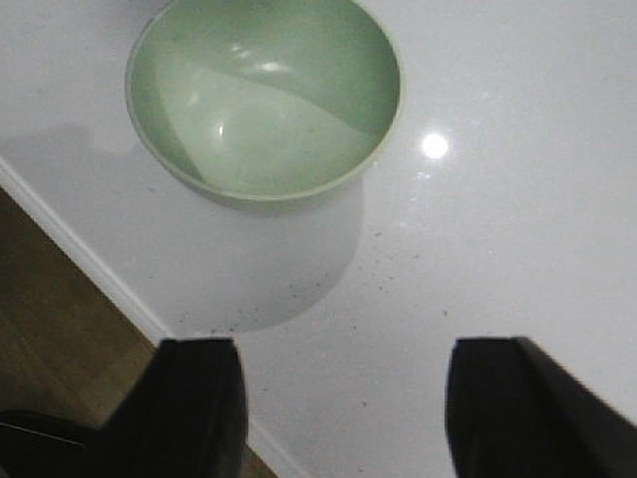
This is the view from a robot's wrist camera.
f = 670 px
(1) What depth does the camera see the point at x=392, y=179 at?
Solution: 368 millimetres.
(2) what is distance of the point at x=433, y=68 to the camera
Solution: 400 millimetres.
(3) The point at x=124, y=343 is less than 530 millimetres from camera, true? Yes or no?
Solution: No.
